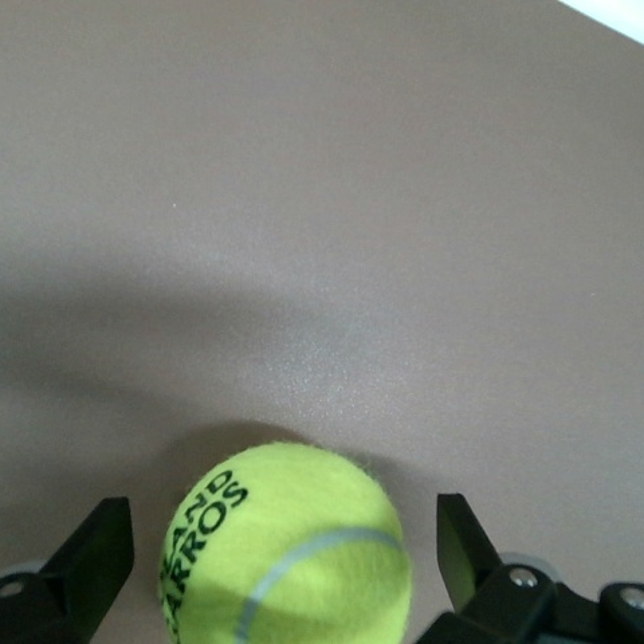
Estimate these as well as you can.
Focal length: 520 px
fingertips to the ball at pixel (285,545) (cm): 5
